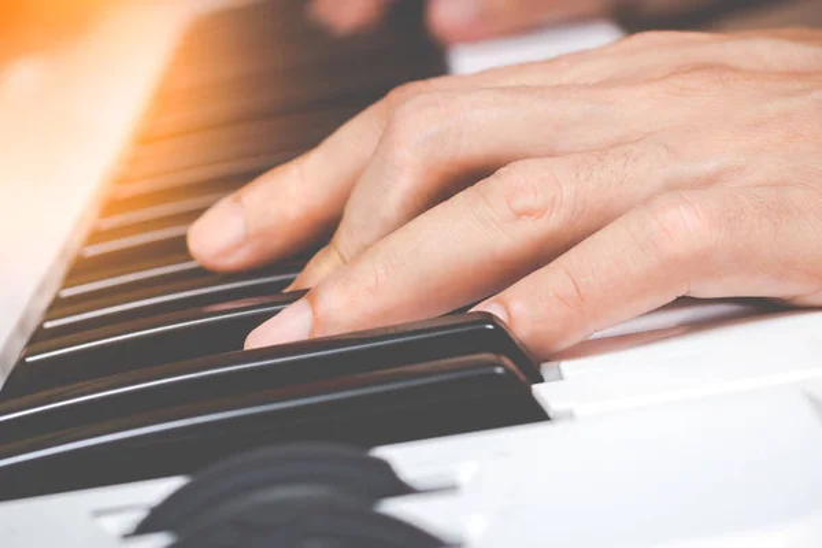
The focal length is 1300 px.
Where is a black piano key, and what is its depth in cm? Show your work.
Pixel: (165, 300)
Edges: (33, 336), (302, 267)
Apparent size = sqrt((302 - 33)^2 + (336 - 267)^2) = 278 px
Physical size ≈ 5.0 cm
Distance = focal length * physical size / apparent size = 1300 * 5.0 / 278 = 23.4 cm
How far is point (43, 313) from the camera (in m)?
0.237
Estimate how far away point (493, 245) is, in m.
0.226
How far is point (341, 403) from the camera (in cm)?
19.0
